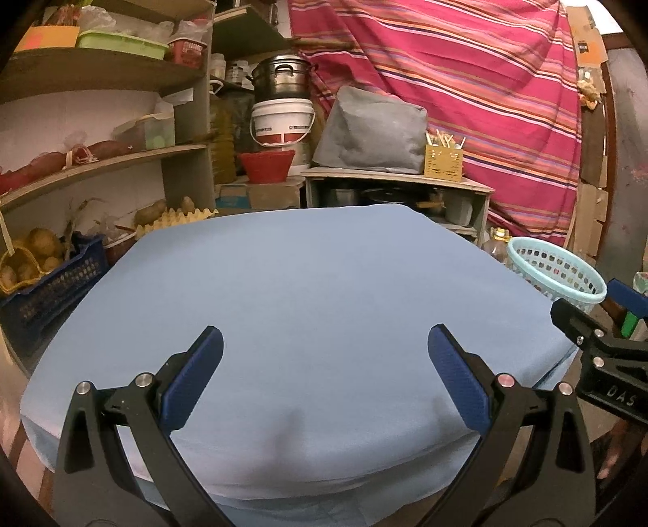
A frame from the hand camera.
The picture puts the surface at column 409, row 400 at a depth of 163 millimetres.
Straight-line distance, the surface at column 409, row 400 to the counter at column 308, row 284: 194 millimetres.
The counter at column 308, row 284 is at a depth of 318 millimetres.
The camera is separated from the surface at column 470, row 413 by 64 millimetres.
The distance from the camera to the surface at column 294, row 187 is 823 millimetres.
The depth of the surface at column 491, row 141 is 981 millimetres.
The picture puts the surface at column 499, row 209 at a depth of 1136 millimetres.
